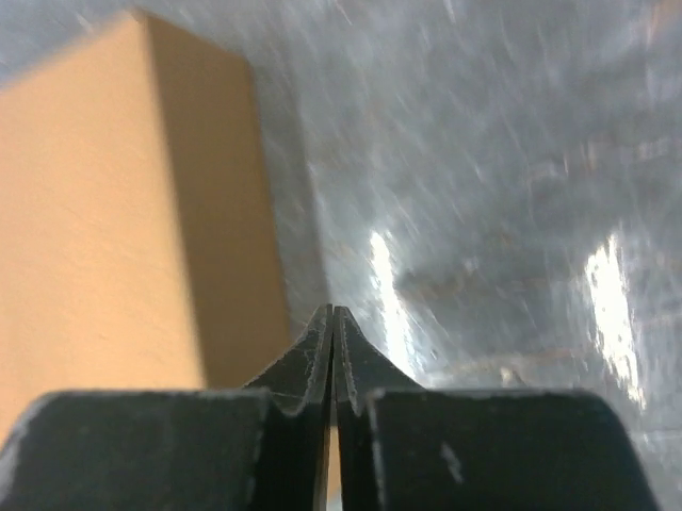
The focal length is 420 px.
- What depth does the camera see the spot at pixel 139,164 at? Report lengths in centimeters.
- Somewhere near 15.8 centimeters.
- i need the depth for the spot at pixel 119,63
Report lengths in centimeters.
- It's roughly 15.5 centimeters from the lens.
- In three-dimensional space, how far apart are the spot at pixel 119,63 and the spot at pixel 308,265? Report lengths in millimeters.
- Around 112 millimeters.
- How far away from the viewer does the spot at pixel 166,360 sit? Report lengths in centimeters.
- That's 16.2 centimeters.
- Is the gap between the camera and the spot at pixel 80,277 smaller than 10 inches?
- Yep.
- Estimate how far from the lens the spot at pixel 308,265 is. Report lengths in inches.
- 7.9 inches from the camera.
